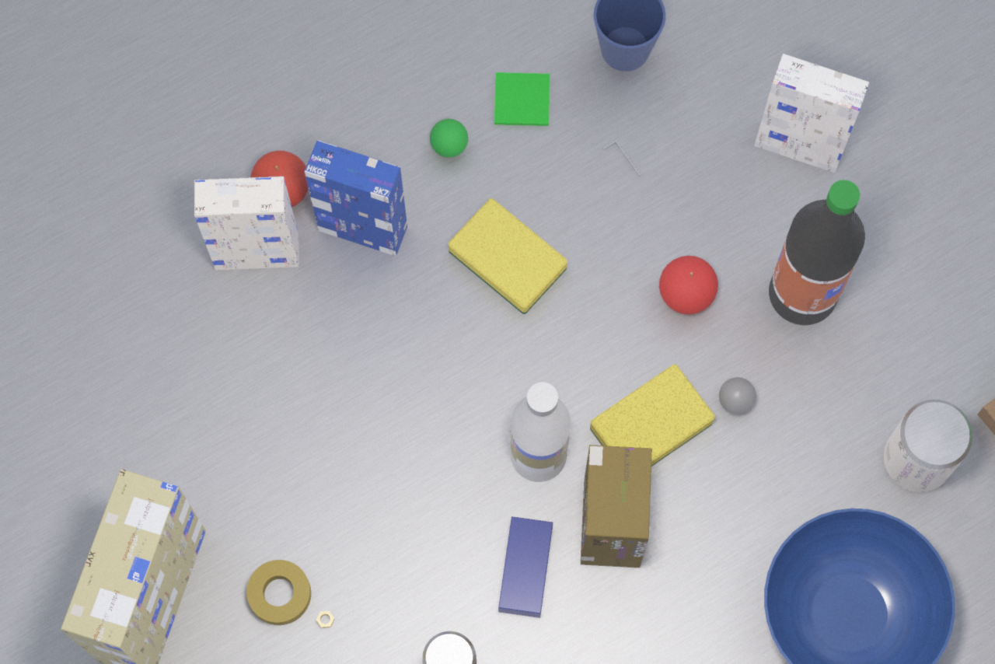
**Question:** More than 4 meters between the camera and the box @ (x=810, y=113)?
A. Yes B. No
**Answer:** B. No

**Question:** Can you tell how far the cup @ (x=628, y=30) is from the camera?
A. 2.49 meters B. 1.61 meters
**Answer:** A. 2.49 meters

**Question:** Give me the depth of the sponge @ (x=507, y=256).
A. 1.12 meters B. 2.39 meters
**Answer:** B. 2.39 meters

